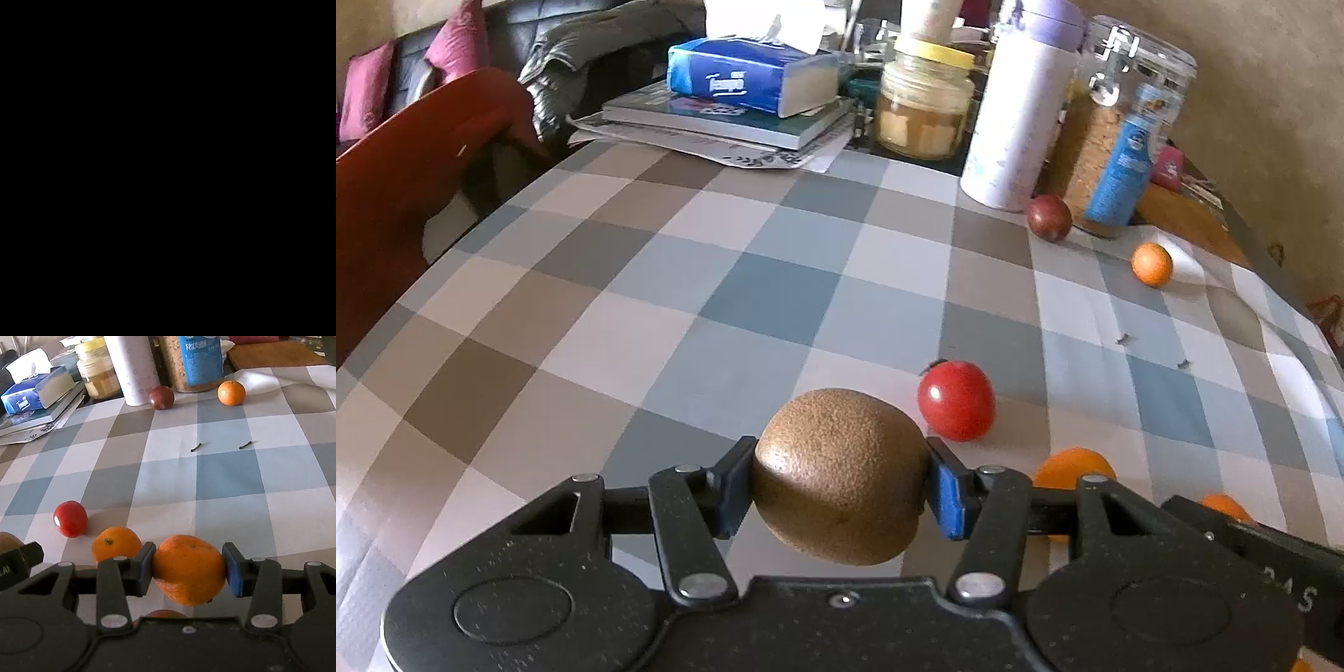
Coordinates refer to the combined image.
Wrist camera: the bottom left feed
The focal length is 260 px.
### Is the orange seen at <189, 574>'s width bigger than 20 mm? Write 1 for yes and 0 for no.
1

